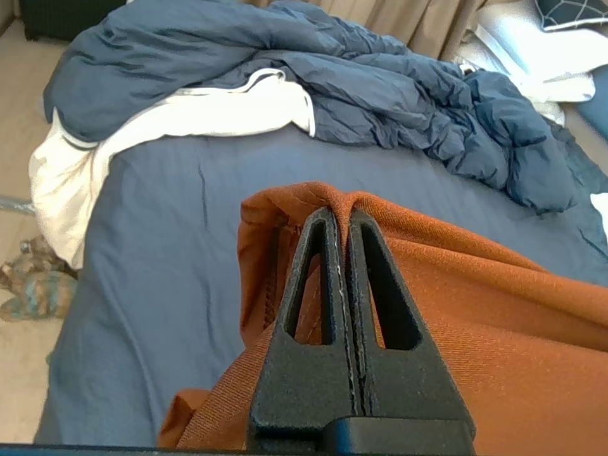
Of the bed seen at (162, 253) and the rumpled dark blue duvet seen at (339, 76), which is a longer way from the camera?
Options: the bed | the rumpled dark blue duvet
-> the rumpled dark blue duvet
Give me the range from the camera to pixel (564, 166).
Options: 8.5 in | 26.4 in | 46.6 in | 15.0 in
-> 46.6 in
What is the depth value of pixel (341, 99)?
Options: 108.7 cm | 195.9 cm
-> 108.7 cm
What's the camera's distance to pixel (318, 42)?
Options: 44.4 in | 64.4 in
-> 44.4 in
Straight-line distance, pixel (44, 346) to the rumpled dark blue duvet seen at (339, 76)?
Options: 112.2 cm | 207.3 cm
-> 112.2 cm
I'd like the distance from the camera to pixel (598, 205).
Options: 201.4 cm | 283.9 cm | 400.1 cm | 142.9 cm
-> 142.9 cm
